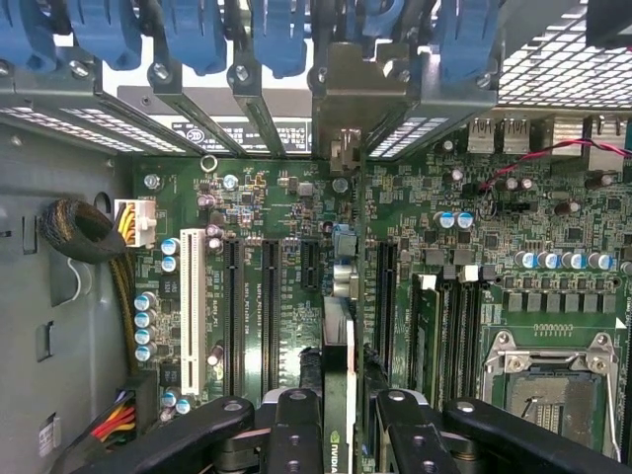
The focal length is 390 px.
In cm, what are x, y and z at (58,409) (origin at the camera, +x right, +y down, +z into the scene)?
(-10.7, 7.0, 16.1)

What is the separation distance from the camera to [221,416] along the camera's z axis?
9.4 cm

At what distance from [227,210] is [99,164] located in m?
0.065

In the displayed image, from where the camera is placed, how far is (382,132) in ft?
0.447

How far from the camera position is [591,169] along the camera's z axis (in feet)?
0.591

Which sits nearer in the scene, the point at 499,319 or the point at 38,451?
the point at 38,451

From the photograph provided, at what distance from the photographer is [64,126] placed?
0.134 meters

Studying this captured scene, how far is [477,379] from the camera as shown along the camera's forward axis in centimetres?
21.4

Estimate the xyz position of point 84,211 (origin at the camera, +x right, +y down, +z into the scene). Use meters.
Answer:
(-0.096, -0.012, 0.161)

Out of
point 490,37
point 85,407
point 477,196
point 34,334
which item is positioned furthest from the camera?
point 477,196

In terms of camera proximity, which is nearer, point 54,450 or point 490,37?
point 490,37

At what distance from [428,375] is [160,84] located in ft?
0.622

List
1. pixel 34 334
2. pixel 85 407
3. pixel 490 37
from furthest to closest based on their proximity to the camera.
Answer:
pixel 85 407 > pixel 34 334 > pixel 490 37

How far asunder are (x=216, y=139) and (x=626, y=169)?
8.48 inches

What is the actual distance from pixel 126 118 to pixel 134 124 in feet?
0.034

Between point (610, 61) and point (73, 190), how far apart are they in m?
0.204

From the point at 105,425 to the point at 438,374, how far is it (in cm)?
16.8

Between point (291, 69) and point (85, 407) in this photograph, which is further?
point (85, 407)

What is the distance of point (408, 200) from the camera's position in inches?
8.20

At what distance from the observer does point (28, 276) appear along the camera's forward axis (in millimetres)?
142

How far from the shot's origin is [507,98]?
16.0 centimetres

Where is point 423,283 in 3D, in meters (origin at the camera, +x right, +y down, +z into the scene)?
(0.053, 0.021, 0.192)

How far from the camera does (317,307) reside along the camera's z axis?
212 mm
